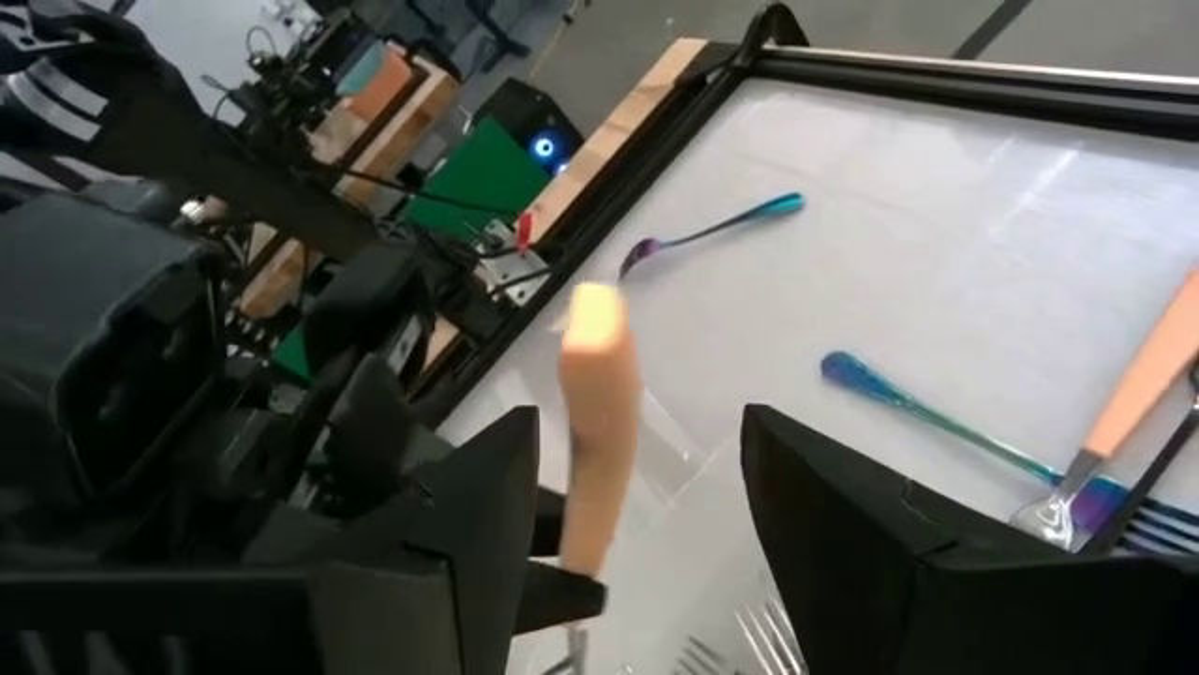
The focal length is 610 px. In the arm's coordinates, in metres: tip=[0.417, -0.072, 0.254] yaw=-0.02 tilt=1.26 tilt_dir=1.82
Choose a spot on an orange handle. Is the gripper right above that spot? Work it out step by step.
Orange handle: at (1171, 345)
Going straight down, the gripper lands at: (657, 439)
Offset right in the picture ≈ 0.123 m
Offset up in the picture ≈ 0.124 m
Picture right, in the arm's axes = (cos(yaw), sin(yaw)) = (cos(-0.02), sin(-0.02)) = (1.000, -0.020)
Picture up, in the arm's axes = (-sin(yaw), cos(yaw)) = (0.020, 1.000)
Move = offset right × picture right + offset up × picture up = 0.123 × (1.000, -0.020) + 0.124 × (0.020, 1.000) = (0.125, 0.122) m
Target = tip + move = (0.417, -0.072) + (0.125, 0.122) = (0.542, 0.050) m
Distance to move = √(0.125² + 0.122²) = 0.175 m
Lined up (within 0.02 m)? 0.175 ≥ 0.02, so no
